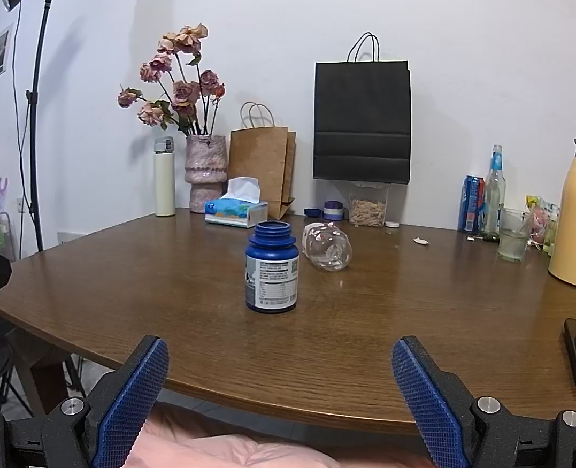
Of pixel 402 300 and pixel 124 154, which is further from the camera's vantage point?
pixel 124 154

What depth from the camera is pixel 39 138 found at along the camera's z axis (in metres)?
1.25

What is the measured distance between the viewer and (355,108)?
789 millimetres

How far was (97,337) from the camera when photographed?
0.956 ft

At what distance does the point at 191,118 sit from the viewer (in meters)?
0.90

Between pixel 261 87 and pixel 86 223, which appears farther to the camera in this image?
pixel 86 223

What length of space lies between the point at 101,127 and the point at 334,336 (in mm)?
1270

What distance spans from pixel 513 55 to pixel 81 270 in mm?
1233

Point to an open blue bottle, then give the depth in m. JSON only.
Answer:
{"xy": [272, 267], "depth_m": 0.361}

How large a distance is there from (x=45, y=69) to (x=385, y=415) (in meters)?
1.86

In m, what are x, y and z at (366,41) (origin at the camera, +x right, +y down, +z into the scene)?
(0.237, -0.576, 0.845)

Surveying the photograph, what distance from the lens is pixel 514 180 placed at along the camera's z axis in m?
0.81

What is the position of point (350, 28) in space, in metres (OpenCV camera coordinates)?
(0.190, -0.625, 0.847)

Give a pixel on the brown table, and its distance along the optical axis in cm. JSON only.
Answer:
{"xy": [392, 312], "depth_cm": 38.4}

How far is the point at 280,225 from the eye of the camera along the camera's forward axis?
1.255 ft

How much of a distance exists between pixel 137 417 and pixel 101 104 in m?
1.40

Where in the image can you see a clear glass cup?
(327, 247)

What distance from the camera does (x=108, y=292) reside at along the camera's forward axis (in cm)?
40.4

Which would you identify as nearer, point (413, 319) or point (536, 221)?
point (413, 319)

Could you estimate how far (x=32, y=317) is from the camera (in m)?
0.31
